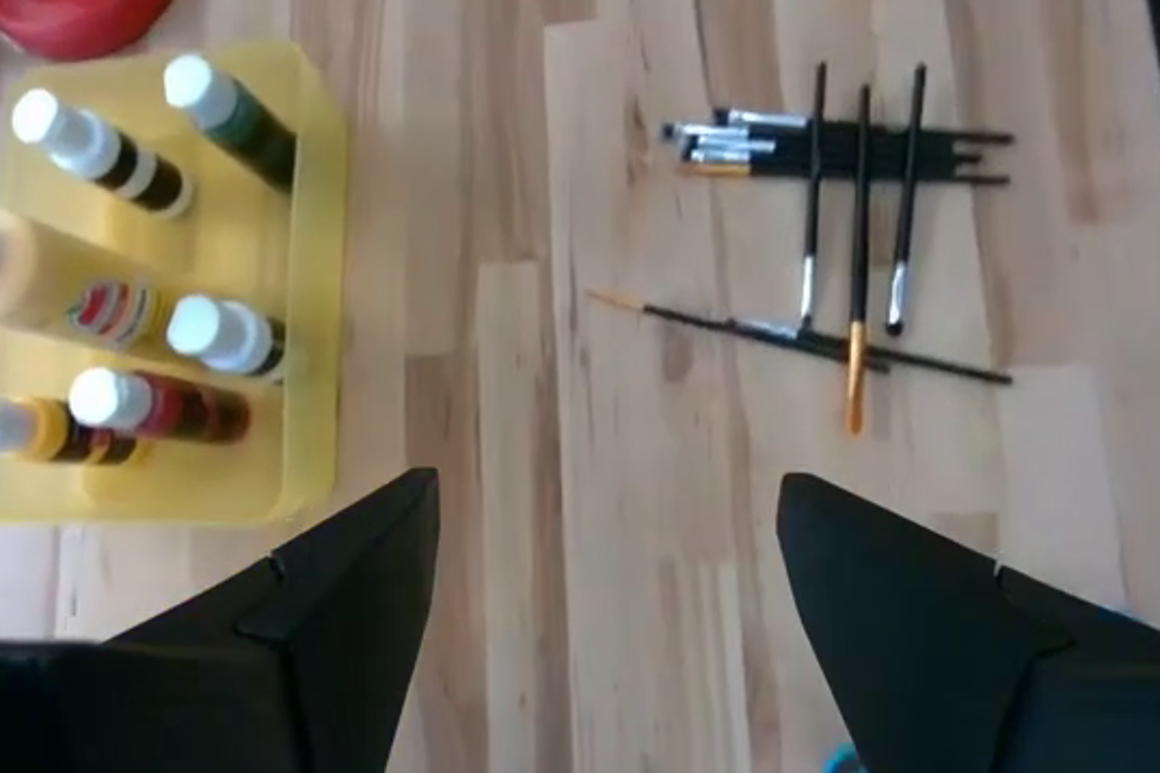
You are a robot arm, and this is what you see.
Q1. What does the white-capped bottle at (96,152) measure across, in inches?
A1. Around 1.2 inches

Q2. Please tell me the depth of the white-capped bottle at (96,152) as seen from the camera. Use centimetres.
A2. Around 36.5 centimetres

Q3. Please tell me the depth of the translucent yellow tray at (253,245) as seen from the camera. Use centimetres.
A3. Around 42.7 centimetres

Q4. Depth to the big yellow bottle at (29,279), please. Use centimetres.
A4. Around 29.1 centimetres

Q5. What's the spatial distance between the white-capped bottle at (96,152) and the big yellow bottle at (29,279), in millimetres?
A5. Around 110 millimetres

